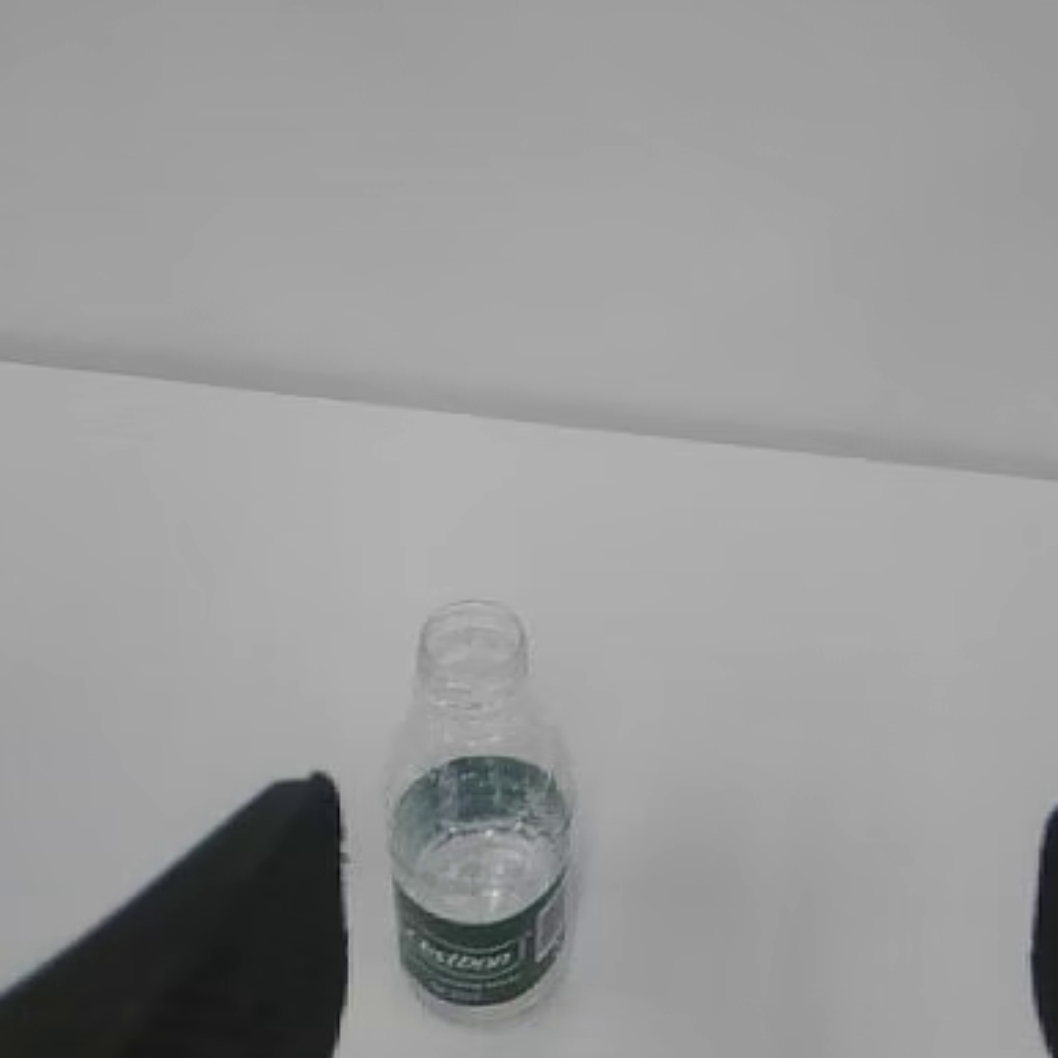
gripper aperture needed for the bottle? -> roughly 54 mm
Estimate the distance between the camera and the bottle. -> roughly 387 mm
